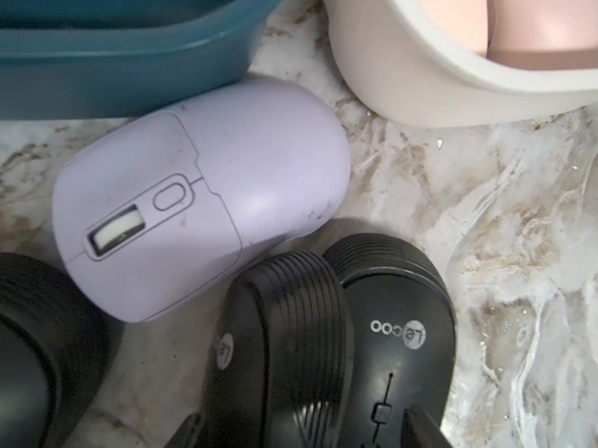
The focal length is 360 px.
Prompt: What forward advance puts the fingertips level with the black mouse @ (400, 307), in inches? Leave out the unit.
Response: 1.4

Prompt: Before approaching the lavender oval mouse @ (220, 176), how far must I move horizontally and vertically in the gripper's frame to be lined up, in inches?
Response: left by 0.9, then up by 2.0

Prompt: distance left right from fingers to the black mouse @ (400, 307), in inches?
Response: right by 1.4

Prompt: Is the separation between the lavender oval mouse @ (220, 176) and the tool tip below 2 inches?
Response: Nope

